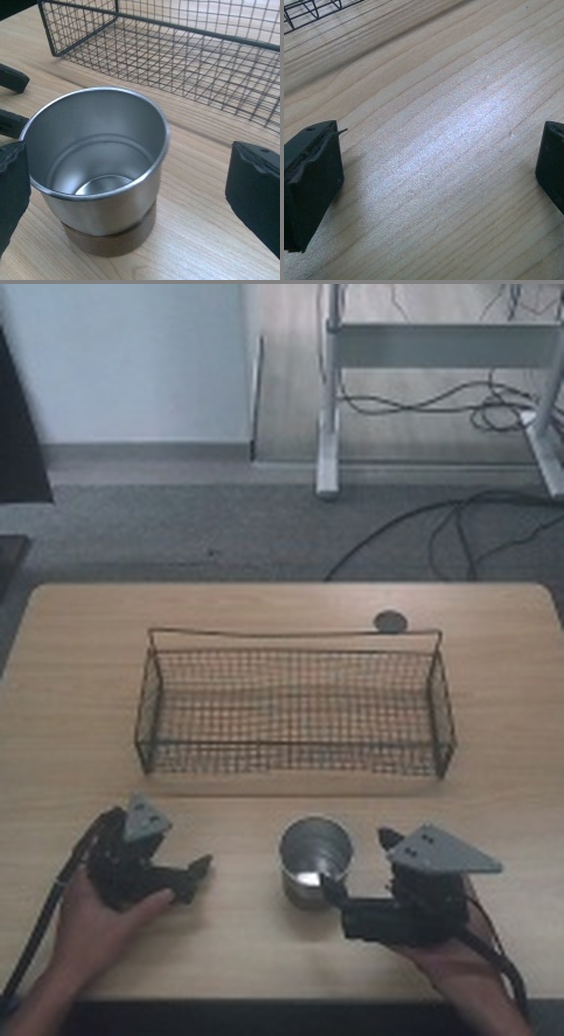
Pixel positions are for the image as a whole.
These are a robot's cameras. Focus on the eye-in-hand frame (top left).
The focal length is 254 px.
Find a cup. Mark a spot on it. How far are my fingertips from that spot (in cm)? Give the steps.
Where the fingertips would meet: at (125, 159), depth ~ 11.2 cm
Cup: at (98, 169), depth ~ 19.5 cm
Forward = object depth - fingertip depth = 19.5 - 11.2 = 8.3 cm
Right of the fingertips ~ -1.4 cm
Down from the fingertips ~ 1.4 cm
Total distance = sqrt(forward**2 + right**2 + down**2) = sqrt(8.3**2 + (-1.4)**2 + 1.4**2) = 8.5 cm
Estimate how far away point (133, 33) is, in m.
0.385
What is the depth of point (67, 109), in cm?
15.9
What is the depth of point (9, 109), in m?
0.293
